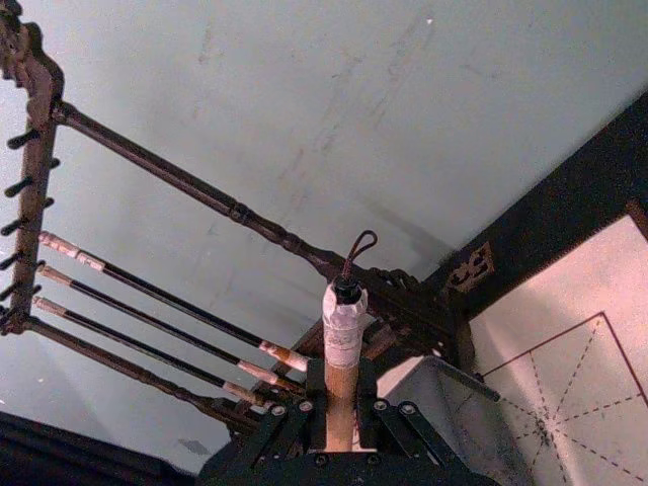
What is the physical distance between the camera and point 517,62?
0.286 m

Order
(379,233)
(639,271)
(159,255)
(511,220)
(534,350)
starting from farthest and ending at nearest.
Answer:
(159,255)
(379,233)
(511,220)
(534,350)
(639,271)

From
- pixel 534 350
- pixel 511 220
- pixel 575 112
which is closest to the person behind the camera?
pixel 534 350

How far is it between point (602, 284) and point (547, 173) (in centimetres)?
13.5

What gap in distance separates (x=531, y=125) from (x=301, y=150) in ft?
0.622

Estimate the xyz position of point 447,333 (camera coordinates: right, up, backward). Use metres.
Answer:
(0.094, -0.068, -0.298)

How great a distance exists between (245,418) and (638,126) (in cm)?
43.0

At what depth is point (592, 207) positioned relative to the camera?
0.270 metres

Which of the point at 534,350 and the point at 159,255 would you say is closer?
the point at 534,350

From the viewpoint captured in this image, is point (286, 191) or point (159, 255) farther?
point (159, 255)

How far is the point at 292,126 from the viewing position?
343 mm

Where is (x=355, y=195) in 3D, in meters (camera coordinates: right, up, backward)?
(0.033, 0.045, -0.380)

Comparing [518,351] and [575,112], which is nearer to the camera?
[518,351]

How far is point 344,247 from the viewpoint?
42.5 centimetres

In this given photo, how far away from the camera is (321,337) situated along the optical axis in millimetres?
333

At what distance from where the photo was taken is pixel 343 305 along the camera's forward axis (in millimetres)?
132

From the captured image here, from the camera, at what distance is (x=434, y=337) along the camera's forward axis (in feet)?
0.957

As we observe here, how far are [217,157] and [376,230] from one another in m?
0.170

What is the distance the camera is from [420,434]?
133 millimetres

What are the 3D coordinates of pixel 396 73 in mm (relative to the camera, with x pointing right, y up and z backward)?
(57, 130, -303)

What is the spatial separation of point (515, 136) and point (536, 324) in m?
0.153

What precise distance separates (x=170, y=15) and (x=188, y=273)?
290 millimetres

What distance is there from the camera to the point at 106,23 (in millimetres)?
310
